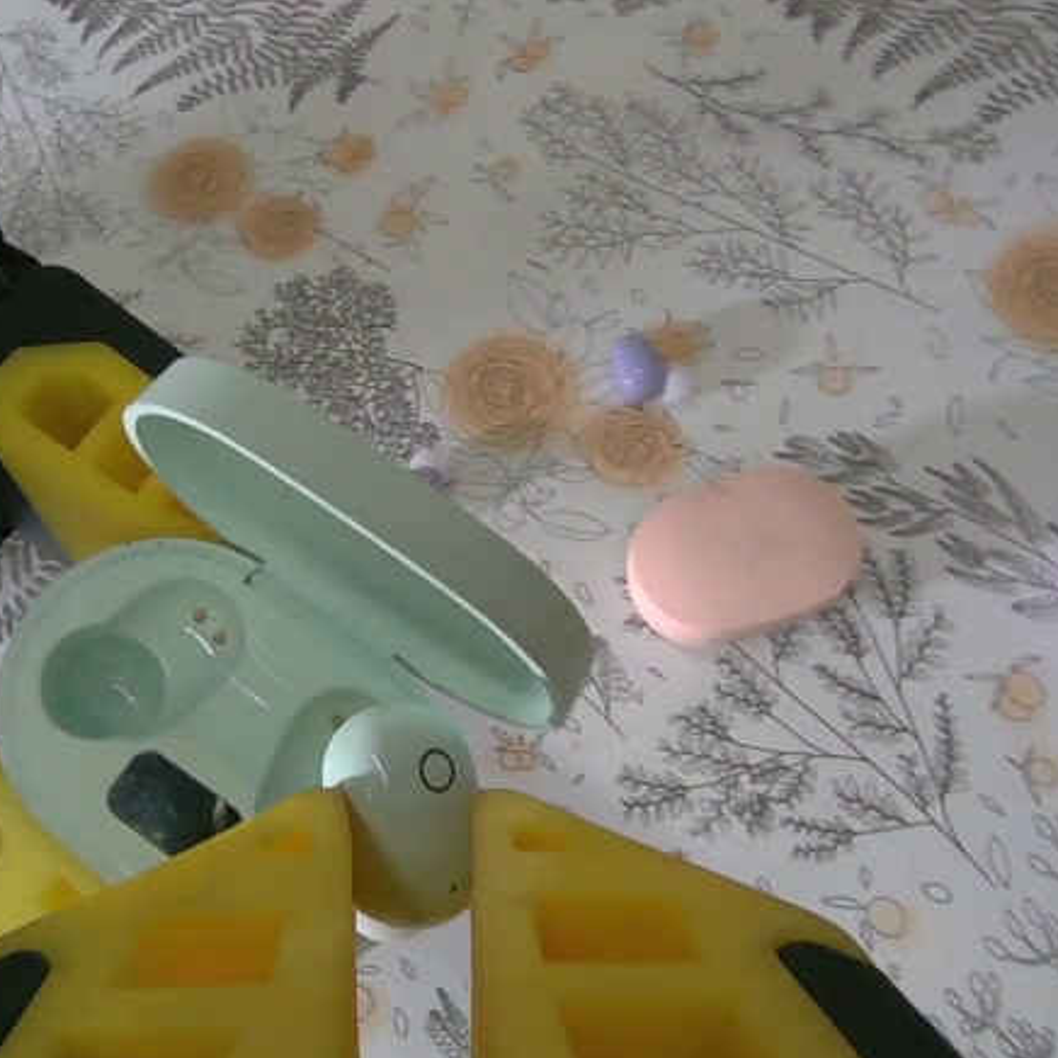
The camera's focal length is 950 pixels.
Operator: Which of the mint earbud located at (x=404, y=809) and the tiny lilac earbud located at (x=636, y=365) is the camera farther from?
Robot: the tiny lilac earbud
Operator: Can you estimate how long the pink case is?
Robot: 0.061m
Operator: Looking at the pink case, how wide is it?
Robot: 0.041m
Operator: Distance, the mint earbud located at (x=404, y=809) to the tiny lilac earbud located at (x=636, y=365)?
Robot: 0.216m
